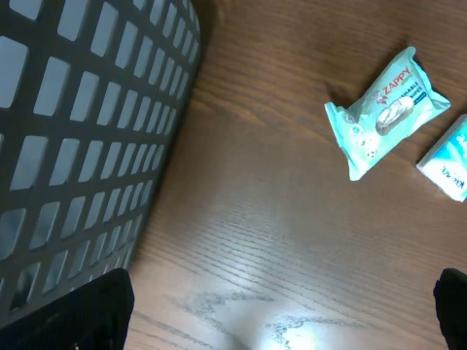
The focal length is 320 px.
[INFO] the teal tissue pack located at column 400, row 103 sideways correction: right by 11.3 cm
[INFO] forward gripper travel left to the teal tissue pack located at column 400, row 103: 22.5 cm
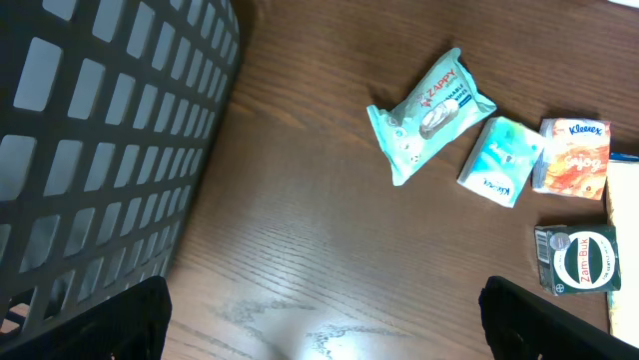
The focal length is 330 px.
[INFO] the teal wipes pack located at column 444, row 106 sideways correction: right by 11.3 cm
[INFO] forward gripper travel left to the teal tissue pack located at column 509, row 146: 21.4 cm
